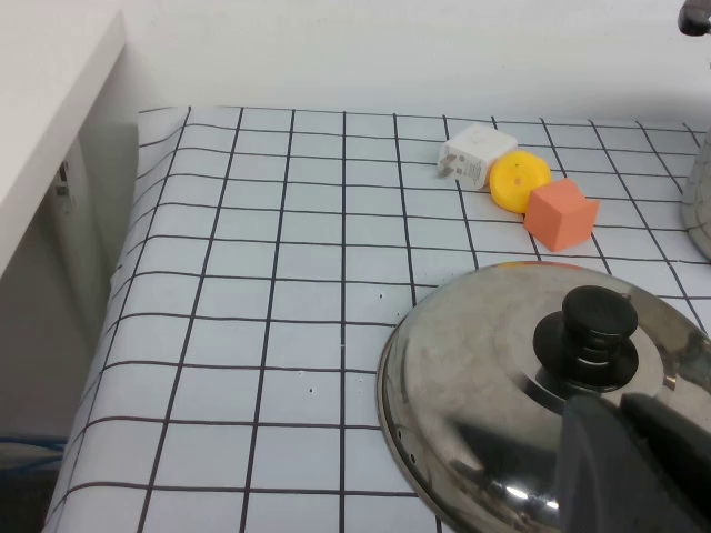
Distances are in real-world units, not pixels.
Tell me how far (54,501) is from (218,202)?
255 mm

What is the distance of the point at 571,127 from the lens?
2.177 feet

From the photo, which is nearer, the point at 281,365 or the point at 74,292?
the point at 281,365

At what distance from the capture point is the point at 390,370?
0.382 metres

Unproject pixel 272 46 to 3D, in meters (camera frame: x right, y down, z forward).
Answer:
(-0.073, -0.214, 0.627)

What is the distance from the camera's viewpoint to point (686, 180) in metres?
0.599

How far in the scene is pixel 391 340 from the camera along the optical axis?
0.415 m

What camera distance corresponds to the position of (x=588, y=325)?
12.74 inches

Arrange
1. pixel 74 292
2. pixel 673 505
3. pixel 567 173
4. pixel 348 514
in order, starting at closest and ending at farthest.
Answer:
pixel 673 505 → pixel 348 514 → pixel 567 173 → pixel 74 292

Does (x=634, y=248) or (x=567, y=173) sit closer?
(x=634, y=248)

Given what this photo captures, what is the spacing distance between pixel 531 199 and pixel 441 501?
262 mm

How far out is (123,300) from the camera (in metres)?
0.442

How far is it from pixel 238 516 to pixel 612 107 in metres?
0.566

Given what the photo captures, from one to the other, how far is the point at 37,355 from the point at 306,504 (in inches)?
22.01

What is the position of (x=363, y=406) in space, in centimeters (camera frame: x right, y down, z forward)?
(0.7, 7.5, 38.2)

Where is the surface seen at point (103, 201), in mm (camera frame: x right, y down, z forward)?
(-264, -79, 720)

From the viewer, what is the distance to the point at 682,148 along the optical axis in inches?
25.35

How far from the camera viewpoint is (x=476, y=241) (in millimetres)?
510

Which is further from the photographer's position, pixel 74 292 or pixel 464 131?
pixel 74 292

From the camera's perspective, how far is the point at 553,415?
33.1cm

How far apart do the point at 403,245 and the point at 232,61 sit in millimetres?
270

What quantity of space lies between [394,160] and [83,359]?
44.7cm

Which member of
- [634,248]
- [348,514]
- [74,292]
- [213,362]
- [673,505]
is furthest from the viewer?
[74,292]
